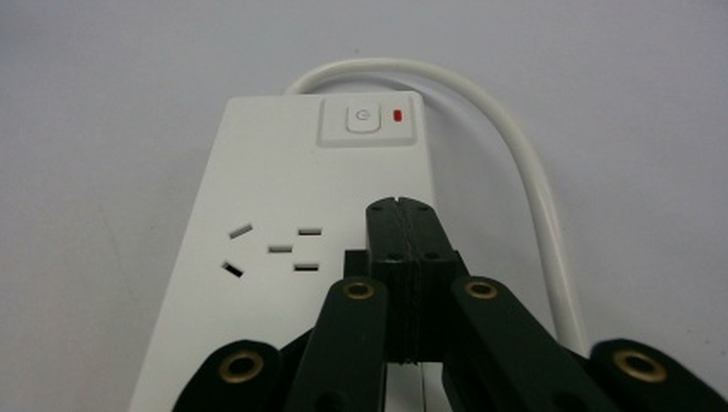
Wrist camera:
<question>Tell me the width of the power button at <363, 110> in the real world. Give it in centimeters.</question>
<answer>1.3 cm</answer>
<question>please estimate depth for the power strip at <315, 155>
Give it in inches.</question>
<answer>5.5 in</answer>
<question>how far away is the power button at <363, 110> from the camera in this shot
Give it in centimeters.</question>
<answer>14.9 cm</answer>
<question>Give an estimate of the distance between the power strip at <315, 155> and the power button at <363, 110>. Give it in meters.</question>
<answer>0.028 m</answer>
